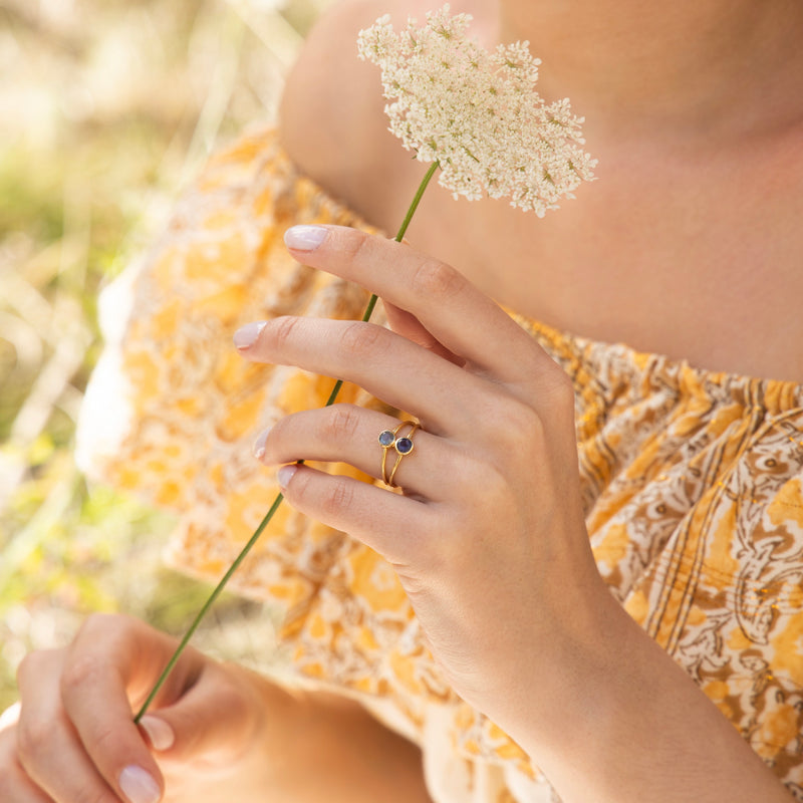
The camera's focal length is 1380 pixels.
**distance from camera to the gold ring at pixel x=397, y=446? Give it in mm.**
381

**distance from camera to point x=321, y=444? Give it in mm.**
394

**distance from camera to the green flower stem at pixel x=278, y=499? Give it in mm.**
388

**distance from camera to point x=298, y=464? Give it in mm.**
408

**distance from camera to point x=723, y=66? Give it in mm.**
511

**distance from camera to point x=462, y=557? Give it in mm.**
381

